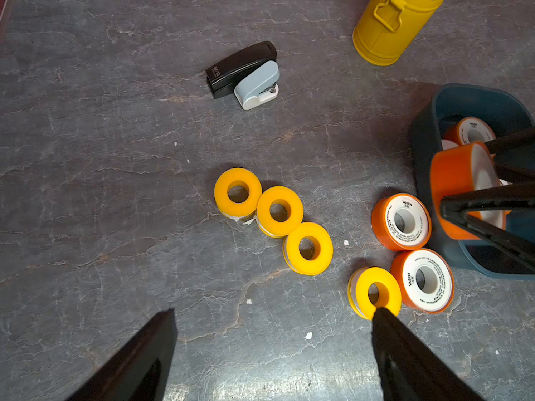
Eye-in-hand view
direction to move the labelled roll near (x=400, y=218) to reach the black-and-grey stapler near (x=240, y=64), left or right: left
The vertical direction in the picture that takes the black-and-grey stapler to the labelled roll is down.
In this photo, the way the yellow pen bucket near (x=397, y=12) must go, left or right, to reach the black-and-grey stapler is left.
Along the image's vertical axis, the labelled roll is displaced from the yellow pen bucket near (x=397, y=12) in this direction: down.
